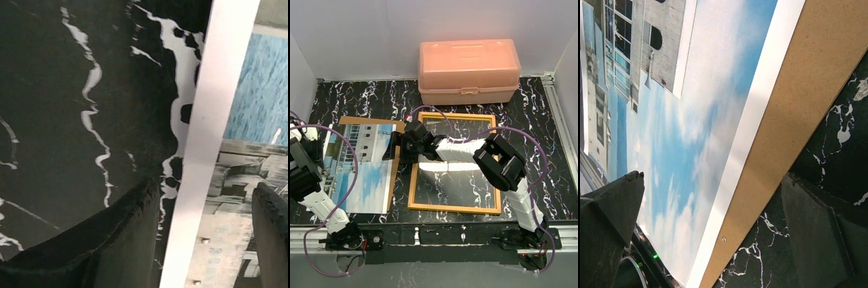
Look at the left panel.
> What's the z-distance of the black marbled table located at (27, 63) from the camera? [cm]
~14.0 centimetres
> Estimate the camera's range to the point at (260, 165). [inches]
~6.1 inches
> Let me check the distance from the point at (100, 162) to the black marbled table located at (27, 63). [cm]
~5.2 centimetres
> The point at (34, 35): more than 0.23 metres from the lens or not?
No
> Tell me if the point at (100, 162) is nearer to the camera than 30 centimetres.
Yes
